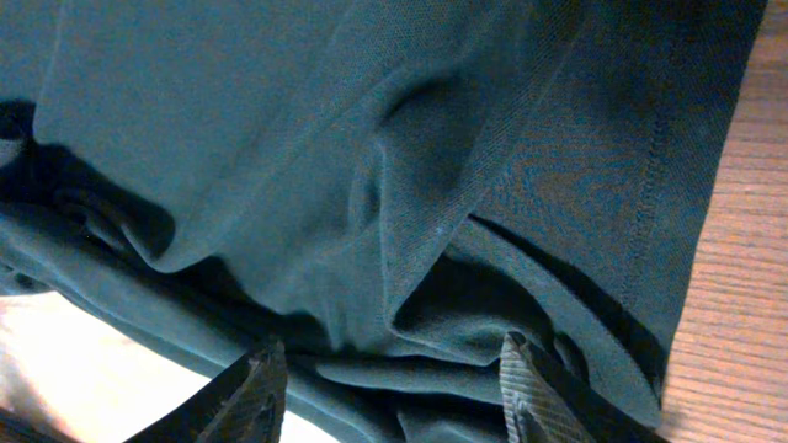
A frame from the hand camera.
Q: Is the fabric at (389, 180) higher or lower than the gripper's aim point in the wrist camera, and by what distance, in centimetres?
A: 2.5 cm up.
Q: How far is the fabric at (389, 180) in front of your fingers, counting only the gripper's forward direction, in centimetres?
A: Approx. 6.3 cm.
